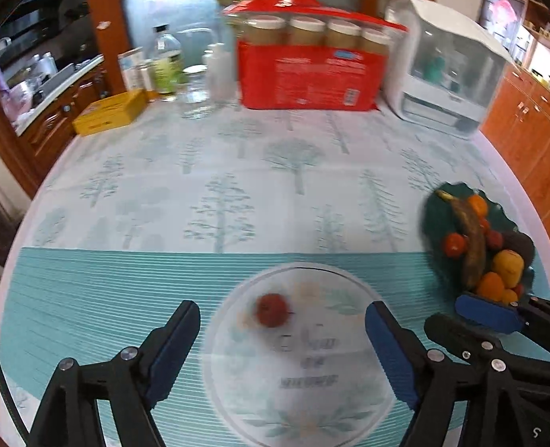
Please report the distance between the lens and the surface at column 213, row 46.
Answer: 40.2 centimetres
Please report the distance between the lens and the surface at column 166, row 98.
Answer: 49.5 centimetres
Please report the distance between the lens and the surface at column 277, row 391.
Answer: 18.4 centimetres
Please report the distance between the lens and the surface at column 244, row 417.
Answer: 16.8 centimetres
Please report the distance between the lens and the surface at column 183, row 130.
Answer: 41.3 centimetres
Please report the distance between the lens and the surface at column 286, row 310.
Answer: 21.1 centimetres
